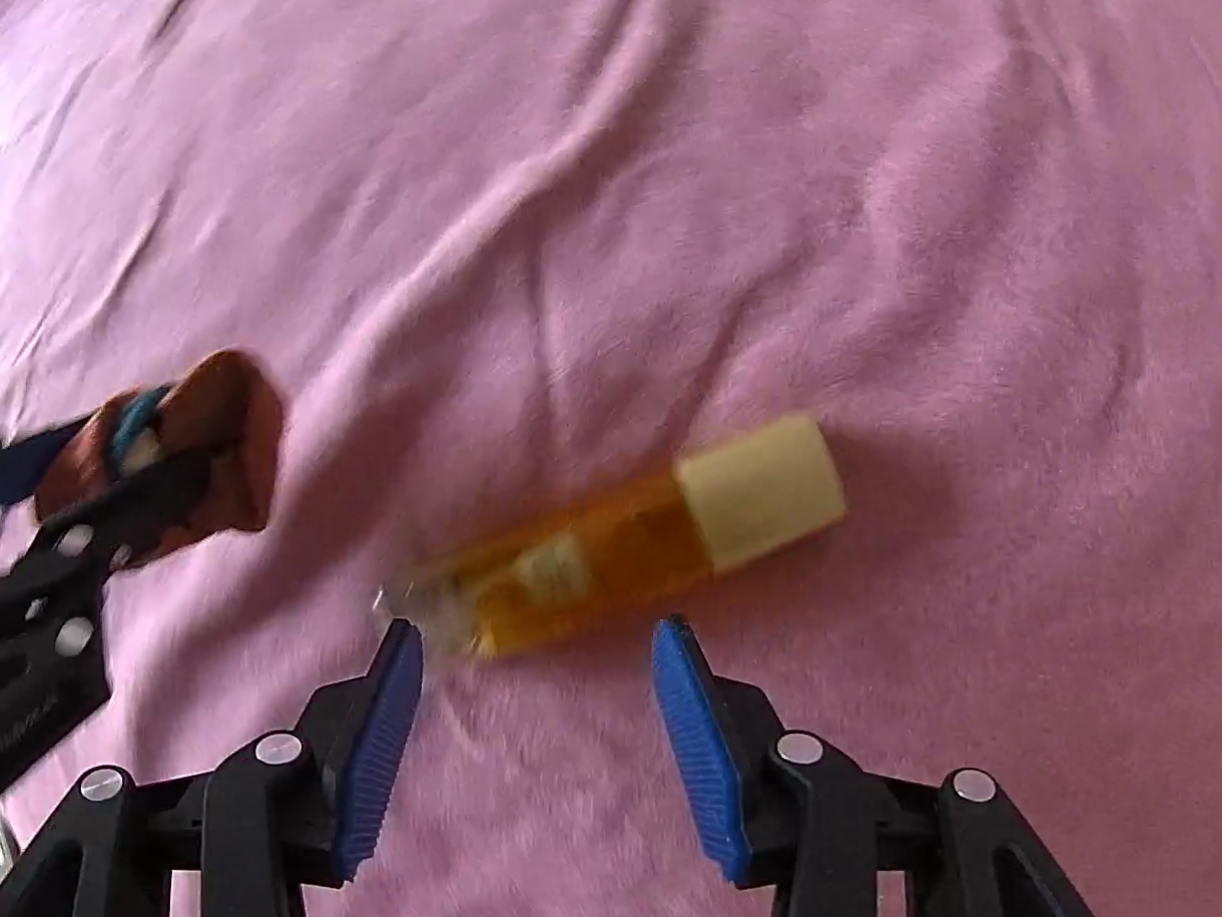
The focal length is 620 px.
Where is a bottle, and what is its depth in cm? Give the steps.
Location: (620, 552)
Endpoints: (590, 496), (637, 613)
Span in the image = √((637 - 590)² + (613 - 496)²) = 126 px
Real span ≈ 3.1 cm
Depth = focal length × real span / span in the image = 620 × 3.1 / 126 = 15.3 cm
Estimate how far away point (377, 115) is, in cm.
19.9
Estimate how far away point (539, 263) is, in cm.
17.8
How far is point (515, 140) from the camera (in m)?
0.182
